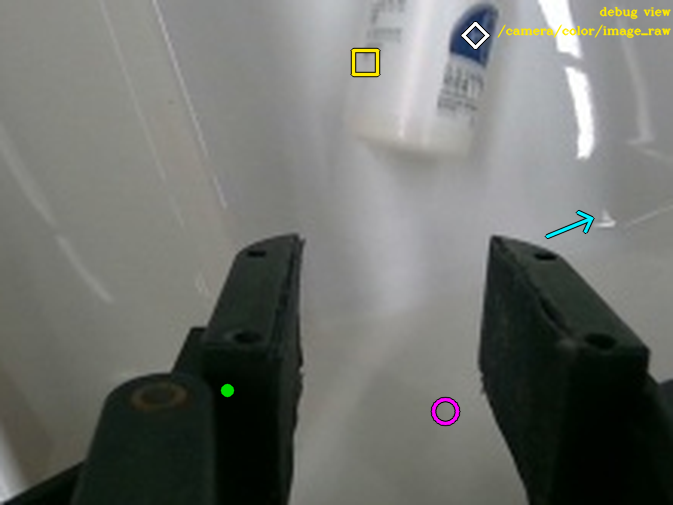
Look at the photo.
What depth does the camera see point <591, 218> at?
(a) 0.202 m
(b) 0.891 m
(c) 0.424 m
a
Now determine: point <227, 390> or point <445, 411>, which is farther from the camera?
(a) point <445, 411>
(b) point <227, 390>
a
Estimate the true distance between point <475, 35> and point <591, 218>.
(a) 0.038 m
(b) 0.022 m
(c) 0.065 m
c
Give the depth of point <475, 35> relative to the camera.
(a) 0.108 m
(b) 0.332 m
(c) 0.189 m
c
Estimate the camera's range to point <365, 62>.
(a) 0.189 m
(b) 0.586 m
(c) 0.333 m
a
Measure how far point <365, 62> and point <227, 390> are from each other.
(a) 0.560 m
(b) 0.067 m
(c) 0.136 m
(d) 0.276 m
c
